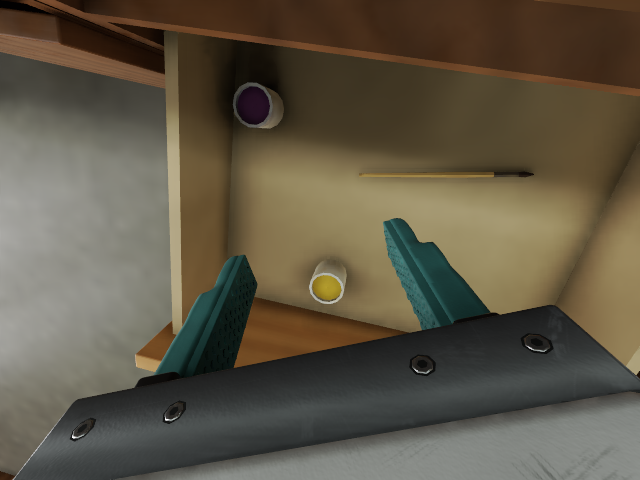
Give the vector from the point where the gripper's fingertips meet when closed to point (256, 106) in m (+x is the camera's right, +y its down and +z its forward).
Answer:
(-0.066, -0.148, 0.159)

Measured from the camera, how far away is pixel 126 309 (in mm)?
1092

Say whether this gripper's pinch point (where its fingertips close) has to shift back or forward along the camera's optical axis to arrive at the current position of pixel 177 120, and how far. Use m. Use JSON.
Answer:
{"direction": "forward", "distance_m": 0.108}

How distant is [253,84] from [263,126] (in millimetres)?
41

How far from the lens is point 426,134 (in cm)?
33.1

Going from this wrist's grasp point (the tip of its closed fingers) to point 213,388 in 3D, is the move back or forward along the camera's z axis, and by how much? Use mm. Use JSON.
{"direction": "back", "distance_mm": 90}

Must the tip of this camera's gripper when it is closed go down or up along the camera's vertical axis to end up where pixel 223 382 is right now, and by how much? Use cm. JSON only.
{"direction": "down", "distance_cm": 2.3}

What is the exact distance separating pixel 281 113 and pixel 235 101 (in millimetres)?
53

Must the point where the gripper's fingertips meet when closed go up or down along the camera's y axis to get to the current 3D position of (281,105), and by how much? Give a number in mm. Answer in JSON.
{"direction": "up", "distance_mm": 161}

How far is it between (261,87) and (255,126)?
38mm

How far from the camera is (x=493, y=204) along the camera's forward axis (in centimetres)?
34.4

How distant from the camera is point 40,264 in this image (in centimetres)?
108.8

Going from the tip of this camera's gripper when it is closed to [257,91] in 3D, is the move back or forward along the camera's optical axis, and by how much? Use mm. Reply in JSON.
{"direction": "forward", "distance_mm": 155}

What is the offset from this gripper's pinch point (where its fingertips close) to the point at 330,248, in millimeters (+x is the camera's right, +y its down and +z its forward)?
(16, 4, 244)

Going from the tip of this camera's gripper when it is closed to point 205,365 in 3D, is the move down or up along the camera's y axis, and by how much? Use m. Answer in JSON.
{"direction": "down", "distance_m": 0.032}

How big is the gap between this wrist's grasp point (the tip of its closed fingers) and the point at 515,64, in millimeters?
147

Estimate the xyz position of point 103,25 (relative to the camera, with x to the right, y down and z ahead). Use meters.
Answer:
(-0.157, -0.155, 0.214)

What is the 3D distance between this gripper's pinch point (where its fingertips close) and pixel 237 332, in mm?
55

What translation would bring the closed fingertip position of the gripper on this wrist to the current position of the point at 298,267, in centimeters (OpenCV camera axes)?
(-2.9, 3.1, 26.1)

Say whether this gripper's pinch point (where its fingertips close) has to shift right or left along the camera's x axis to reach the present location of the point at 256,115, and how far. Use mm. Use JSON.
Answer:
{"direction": "left", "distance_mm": 66}
